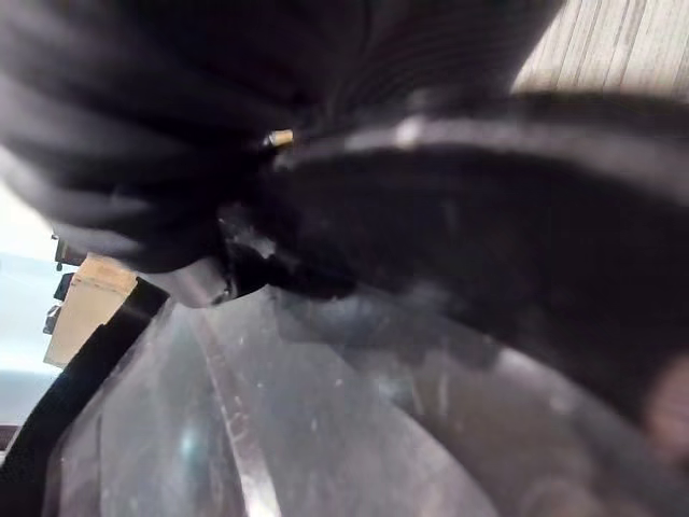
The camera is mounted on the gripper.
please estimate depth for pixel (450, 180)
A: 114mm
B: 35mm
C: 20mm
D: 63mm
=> D
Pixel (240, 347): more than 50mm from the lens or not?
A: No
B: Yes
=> B
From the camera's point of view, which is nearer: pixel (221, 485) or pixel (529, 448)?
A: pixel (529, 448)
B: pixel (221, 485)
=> A
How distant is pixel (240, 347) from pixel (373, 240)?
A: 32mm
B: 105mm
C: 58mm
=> C
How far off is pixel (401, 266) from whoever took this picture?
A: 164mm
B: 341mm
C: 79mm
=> C
